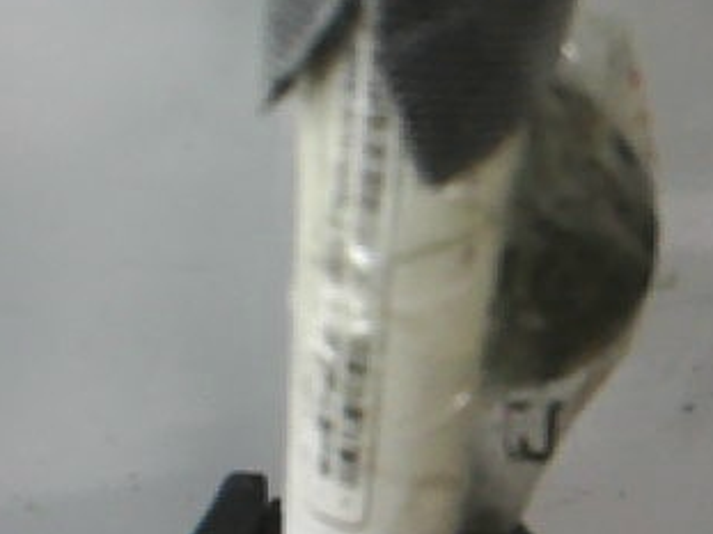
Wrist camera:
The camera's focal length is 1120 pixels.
Input: the depth at the white marker located at (x=374, y=381)? (in cm) No need to be exact.
Output: 8
Input: Compute the depth of the spot at (x=358, y=140) in camera coordinates. (in cm) No need to be exact.
Output: 8
Input: Is it more than 7.5 cm from the camera to the spot at (x=251, y=271)? (yes/no)
Output: Yes
Input: What's the z-distance of the spot at (x=216, y=308) from the camera? (in cm) No need to be exact.
Output: 12
Input: How far does the spot at (x=221, y=269) lie from the point of view of this shot? (in cm) No need to be exact.
Output: 12
